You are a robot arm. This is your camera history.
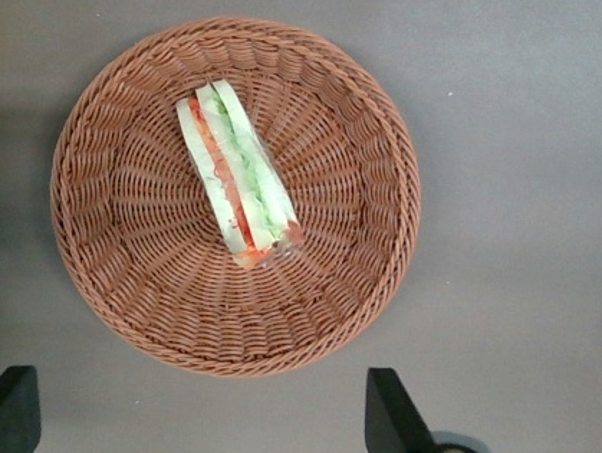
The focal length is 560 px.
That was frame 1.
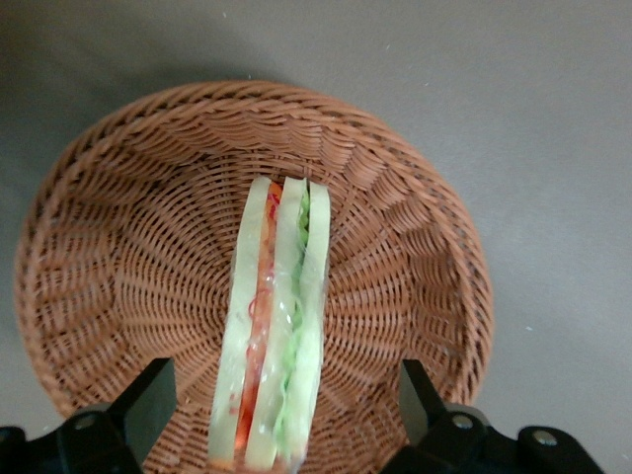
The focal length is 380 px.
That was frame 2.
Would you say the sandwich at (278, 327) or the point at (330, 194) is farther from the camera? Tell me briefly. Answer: Probably the point at (330, 194).
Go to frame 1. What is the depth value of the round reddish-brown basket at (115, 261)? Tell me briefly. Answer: I'd say 0.477 m.
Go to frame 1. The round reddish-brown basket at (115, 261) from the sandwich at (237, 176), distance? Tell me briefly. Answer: 0.153 m or so.
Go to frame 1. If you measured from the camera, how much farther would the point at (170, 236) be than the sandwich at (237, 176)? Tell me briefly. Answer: Just about 0.082 m.
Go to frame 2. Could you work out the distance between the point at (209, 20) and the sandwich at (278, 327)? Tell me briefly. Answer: Looks like 0.190 m.
